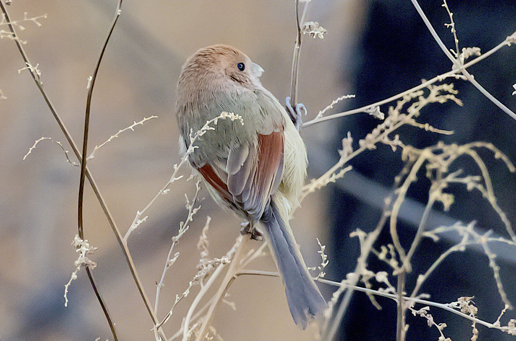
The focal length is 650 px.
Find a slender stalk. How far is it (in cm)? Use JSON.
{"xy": [386, 296], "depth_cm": 22.7}
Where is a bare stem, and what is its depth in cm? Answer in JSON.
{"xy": [411, 90], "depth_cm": 24.2}
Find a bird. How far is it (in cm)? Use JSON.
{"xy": [250, 160], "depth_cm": 27.4}
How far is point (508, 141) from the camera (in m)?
0.354
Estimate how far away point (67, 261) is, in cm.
40.6
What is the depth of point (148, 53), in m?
0.409
